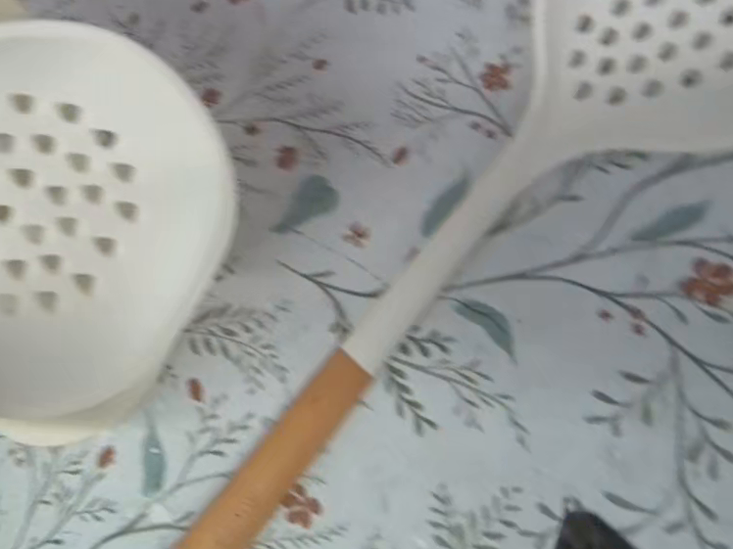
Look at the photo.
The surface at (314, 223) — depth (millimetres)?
294

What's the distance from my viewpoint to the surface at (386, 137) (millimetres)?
297

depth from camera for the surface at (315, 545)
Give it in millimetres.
264

